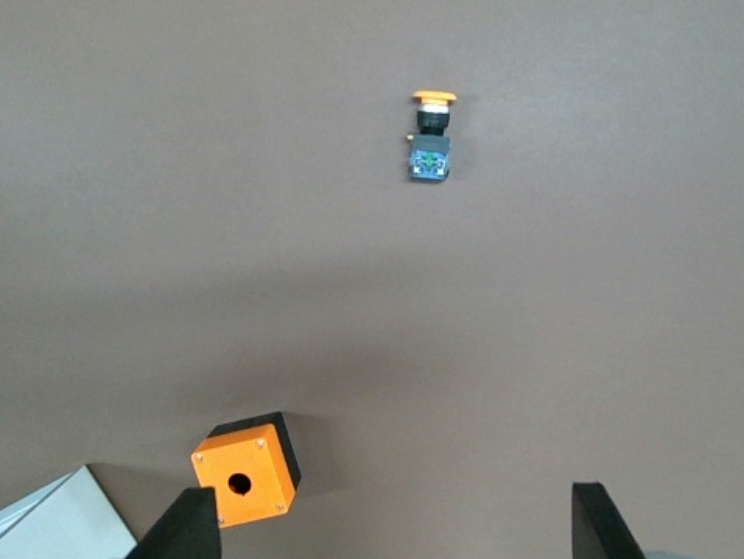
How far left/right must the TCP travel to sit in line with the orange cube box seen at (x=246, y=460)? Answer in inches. left 6.2 inches
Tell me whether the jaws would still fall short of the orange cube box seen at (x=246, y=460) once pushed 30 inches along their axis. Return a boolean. false
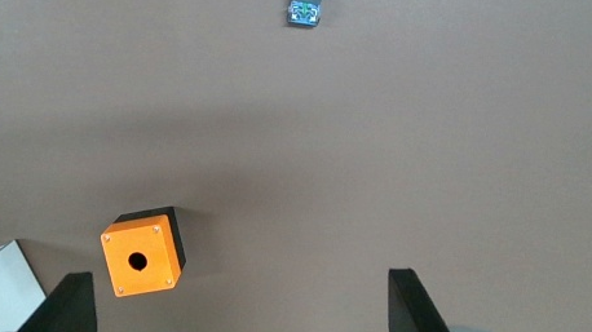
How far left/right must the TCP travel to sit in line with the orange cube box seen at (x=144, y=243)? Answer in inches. left 5.2 inches
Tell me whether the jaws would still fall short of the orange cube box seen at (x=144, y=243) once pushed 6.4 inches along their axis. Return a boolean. true
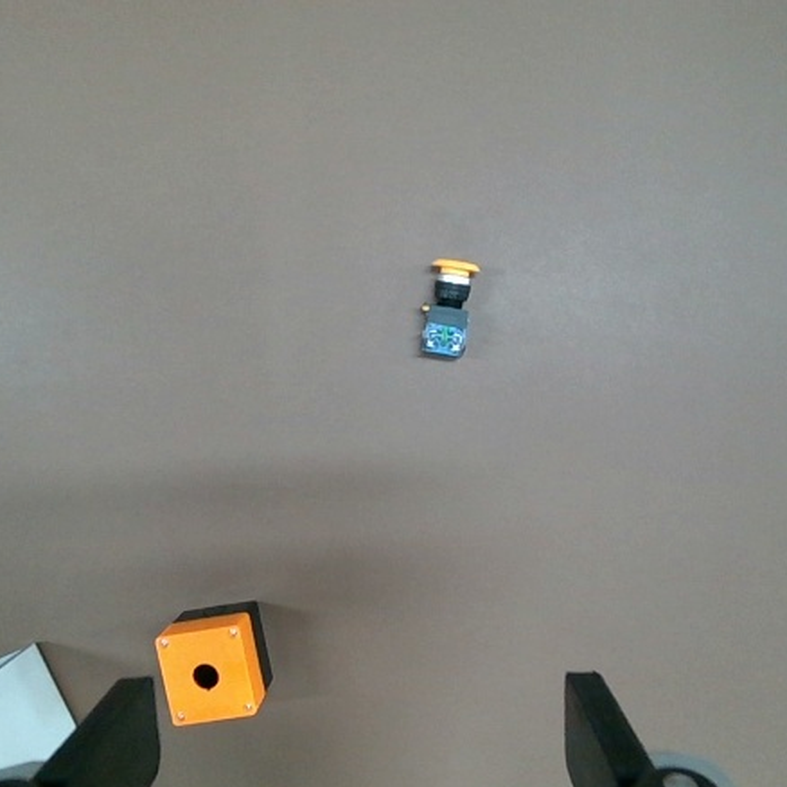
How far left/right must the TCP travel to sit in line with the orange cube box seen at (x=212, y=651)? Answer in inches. left 5.6 inches
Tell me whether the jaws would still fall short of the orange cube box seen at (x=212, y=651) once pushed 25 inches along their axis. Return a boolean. false
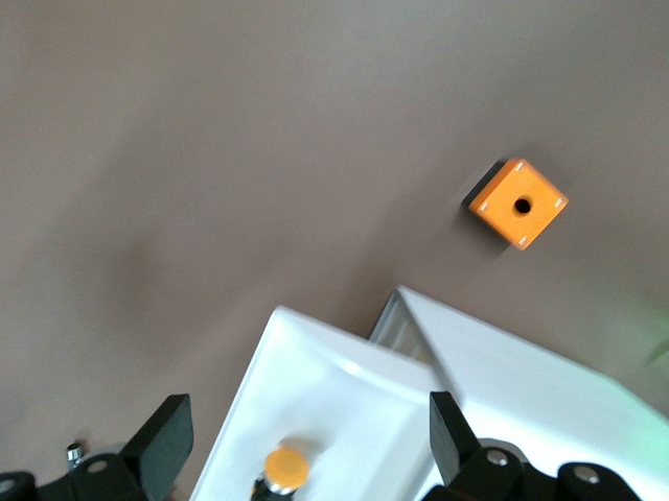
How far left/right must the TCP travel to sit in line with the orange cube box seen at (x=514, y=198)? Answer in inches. right 8.5 inches
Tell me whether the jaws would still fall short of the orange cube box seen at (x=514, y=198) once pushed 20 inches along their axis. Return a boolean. false
